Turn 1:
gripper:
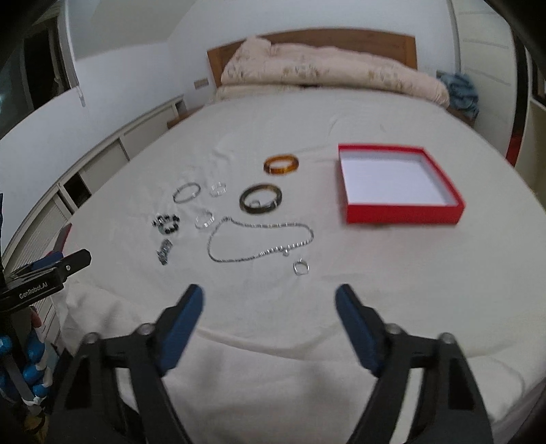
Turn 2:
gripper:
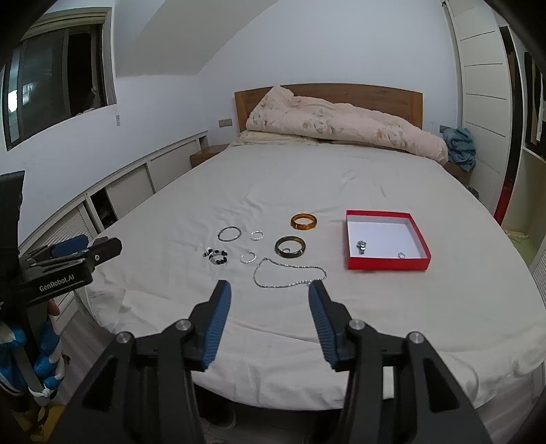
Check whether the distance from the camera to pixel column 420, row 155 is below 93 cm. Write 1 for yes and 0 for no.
0
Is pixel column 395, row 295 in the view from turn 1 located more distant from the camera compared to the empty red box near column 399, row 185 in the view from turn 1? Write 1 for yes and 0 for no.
0
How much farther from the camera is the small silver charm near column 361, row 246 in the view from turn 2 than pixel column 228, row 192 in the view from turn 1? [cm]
7.7 cm.
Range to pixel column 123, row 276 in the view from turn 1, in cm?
29.5 cm.
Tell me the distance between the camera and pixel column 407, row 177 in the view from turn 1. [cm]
33.8 cm.
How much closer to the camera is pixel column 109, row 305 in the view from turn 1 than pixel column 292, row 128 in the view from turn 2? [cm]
123.8 cm.
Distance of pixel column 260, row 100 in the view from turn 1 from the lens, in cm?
105.9 cm.
